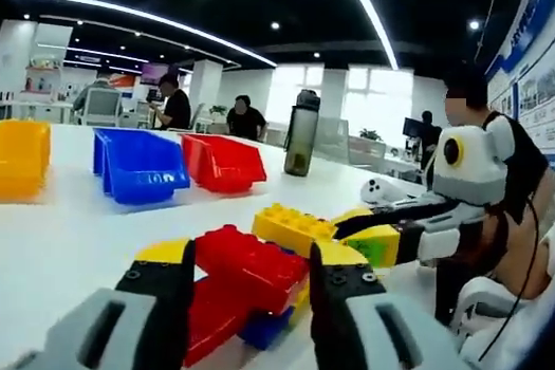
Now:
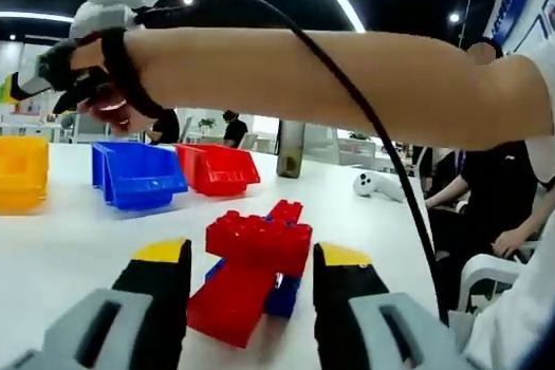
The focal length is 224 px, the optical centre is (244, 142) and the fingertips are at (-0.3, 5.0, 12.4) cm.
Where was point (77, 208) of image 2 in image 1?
[76, 198]
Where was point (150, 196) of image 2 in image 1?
[150, 190]
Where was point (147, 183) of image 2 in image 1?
[147, 176]
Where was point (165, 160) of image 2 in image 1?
[168, 152]
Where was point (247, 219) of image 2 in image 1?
[242, 236]
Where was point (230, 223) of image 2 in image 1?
[222, 240]
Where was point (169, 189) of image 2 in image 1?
[171, 184]
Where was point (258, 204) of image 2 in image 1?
[262, 204]
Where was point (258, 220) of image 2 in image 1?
[252, 239]
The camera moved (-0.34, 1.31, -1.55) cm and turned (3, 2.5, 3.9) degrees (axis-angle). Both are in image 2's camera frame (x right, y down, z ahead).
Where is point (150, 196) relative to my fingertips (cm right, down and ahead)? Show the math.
Same point in image 1: (150, 190)
Lens distortion: small
With the camera's turn undone = (150, 190) rotated by (-3, -2.5, -3.9) degrees = (141, 210)
Parallax in y = 210 - 196 = 14 px
Pixels from centre = 210 - 142 = 68 px
Depth = (focal length * move down - pixels from centre * move ahead) / parallax = (224 * 1.31 - 68 * (-1.55)) / 14 = (293.44 - (-105.4)) / 14 = 398.84 / 14 = 28.5 cm
Right of the camera ≈ -12.9 cm
Down from the camera ≈ 7.4 cm
From the fingertips = (right, down, depth) - fingertips = (-12.9, 7.4, 28.5) - (-0.3, 5.0, 12.4) = (-12.6, 2.4, 16.1) cm
If I closed now, would that point be between the fingertips? no
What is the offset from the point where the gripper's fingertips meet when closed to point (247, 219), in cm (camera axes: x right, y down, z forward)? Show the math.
Same point in image 1: (242, 236)
Lens distortion: small
With the camera's turn undone = (242, 236) rotated by (-3, -2.5, -3.9) degrees = (239, 250)
Parallax in y = 250 - 219 = 31 px
Pixels from centre = 250 - 142 = 108 px
Depth = (focal length * move down - pixels from centre * move ahead) / parallax = (224 * 1.31 - 108 * (-1.55)) / 31 = (293.44 - (-167.4)) / 31 = 460.84 / 31 = 14.9 cm
Right of the camera ≈ 0.3 cm
Down from the camera ≈ 5.3 cm
From the fingertips = (right, down, depth) - fingertips = (0.3, 5.3, 14.9) - (-0.3, 5.0, 12.4) = (0.6, 0.3, 2.5) cm
If I closed now, would that point be between the fingertips? no
